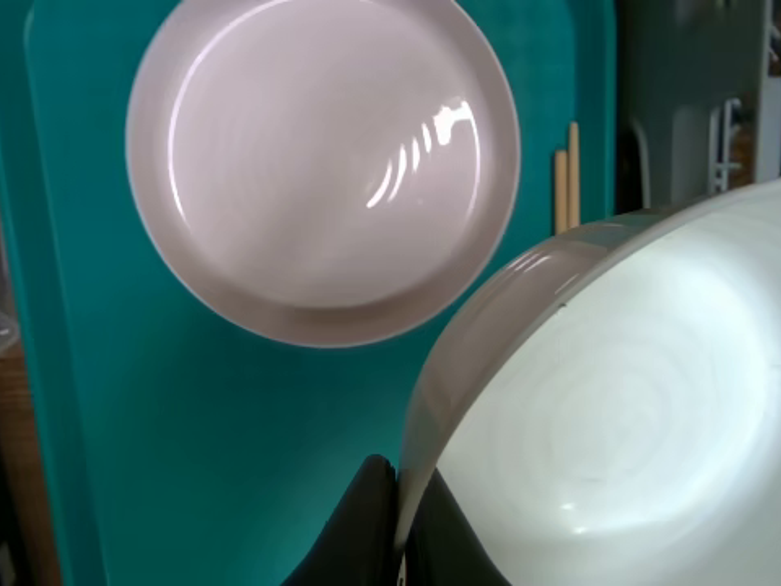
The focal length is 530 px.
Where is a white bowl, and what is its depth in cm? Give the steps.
Location: (324, 122)
Edges: (129, 173), (518, 173)
Size in the image = 518 − 129 = 389 px
Physical size ≈ 18.9 cm
Distance from the camera = focal length × physical size ÷ size in the image = 530 × 18.9 ÷ 389 = 25.8 cm
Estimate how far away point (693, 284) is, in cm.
11.3
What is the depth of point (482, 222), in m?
0.272
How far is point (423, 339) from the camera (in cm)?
29.2
